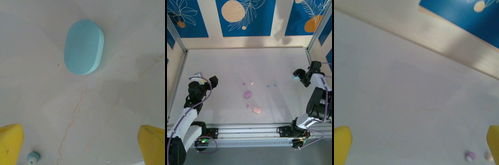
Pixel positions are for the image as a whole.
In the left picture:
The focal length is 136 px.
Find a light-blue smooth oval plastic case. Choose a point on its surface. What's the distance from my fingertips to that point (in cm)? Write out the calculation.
Where the fingertips would meet: pixel (80, 130), depth ≈ 9.4 cm
Light-blue smooth oval plastic case: pixel (83, 46), depth ≈ 14.2 cm
Ahead = object depth − fingertip depth = 14.2 − 9.4 = 4.8 cm
Right of the fingertips ≈ 0.4 cm
Down from the fingertips ≈ -7.1 cm
Total distance = √(ahead² + right² + down²) = √(4.8² + 0.4² + (-7.1)²) = 8.6 cm
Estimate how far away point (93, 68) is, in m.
0.14
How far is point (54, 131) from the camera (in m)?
0.21
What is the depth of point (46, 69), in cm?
19.9
